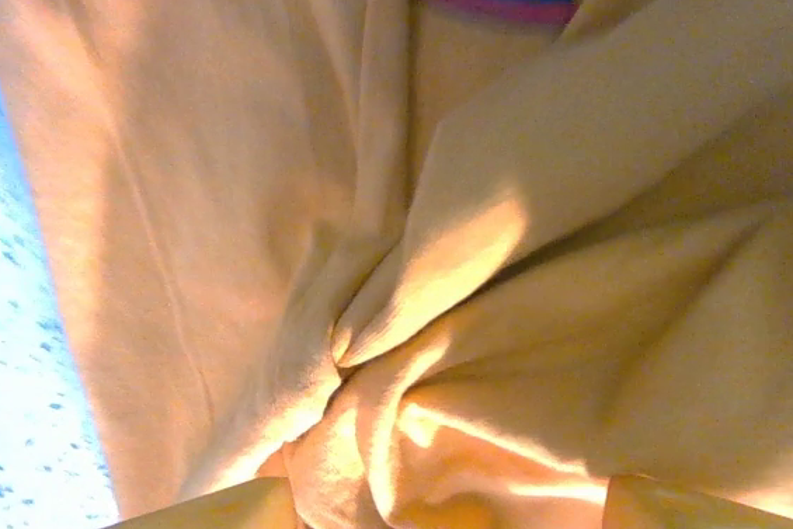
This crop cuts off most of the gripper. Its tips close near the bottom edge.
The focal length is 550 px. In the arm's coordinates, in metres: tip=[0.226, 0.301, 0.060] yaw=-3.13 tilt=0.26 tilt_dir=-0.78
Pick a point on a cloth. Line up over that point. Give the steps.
Cloth: pixel (444, 268)
Going straight down, the gripper lands at: (468, 439)
Offset right in the image ≈ -0.004 m
Offset up in the image ≈ 0.038 m
Image right, in the arm's axes = (cos(yaw), sin(yaw)) = (cos(-3.13), sin(-3.13)) = (-1.000, -0.012)
Image up, in the arm's axes = (-sin(yaw), cos(yaw)) = (0.012, -1.000)
Move = offset right × image right + offset up × image up = -0.004 × (-1.000, -0.012) + 0.038 × (0.012, -1.000) = (0.004, -0.038) m
Target = tip + move = (0.226, 0.301) + (0.004, -0.038) = (0.230, 0.263) m
Length of the move = √(0.004² + (-0.038)²) = 0.038 m
Already lined up (within 0.02 m)? 0.038 ≥ 0.02, so no
